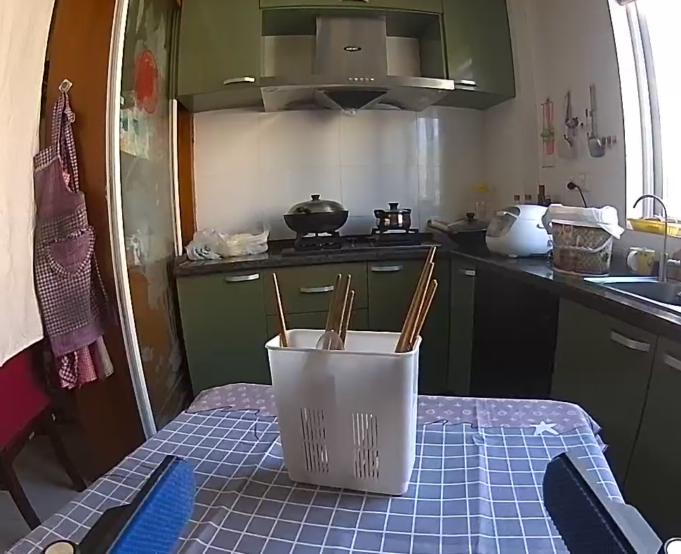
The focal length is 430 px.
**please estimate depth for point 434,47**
2.13 m.

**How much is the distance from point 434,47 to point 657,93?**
1.21 m.

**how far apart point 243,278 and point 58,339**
0.89 m.

